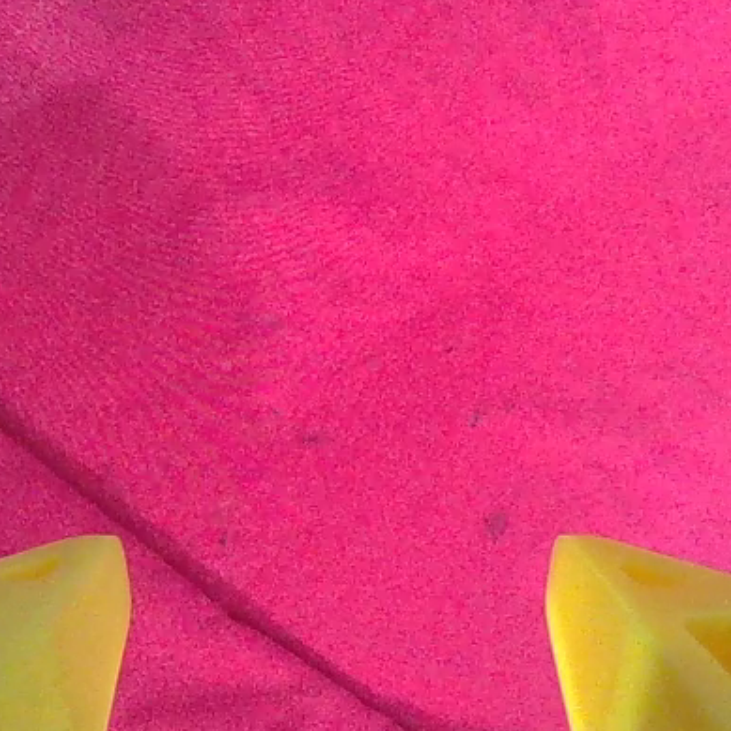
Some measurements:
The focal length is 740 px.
In end-effector terms, how much left/right and up/down until the tool tip points at the red cloth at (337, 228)? Answer: 0.0 cm to the right, then 1.3 cm up
Find the distance between the red cloth and the camera. Answer: 16.9 cm
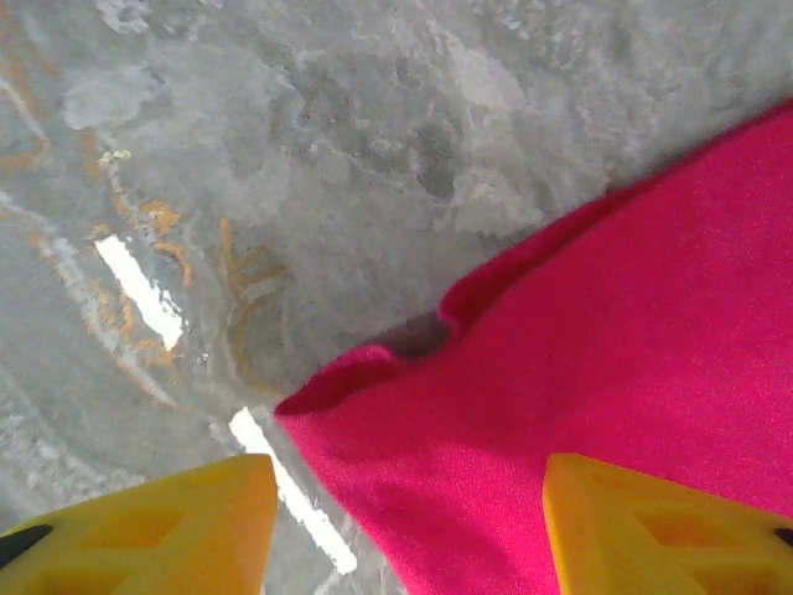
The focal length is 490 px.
In end-effector terms, how much left/right and up/down until the tool tip points at the red cloth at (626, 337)? Answer: 4.8 cm to the right, then 1.7 cm up
Find the distance between the red cloth and the camera. Answer: 10.8 cm
